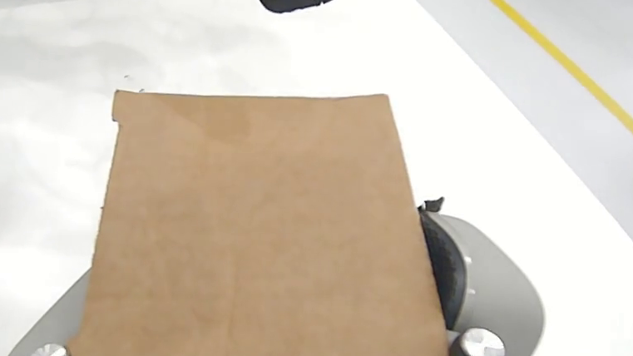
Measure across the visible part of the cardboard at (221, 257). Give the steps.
True size ~ 7.5 cm
Edge pixels: (94, 256), (429, 261)
Apparent size = sqrt((429 - 94)**2 + (261 - 256)**2) = 335 px
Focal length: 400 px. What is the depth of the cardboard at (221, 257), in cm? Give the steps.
Distance from the camera = focal length * true size / apparent size = 400 * 7.5 / 335 = 9.0 cm
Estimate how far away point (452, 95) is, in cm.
38.2
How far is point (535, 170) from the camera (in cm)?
33.9
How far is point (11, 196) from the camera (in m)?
0.280
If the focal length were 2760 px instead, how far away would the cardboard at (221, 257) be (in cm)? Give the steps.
Distance from the camera = focal length * true size / apparent size = 2760 * 7.5 / 335 = 61.8 cm
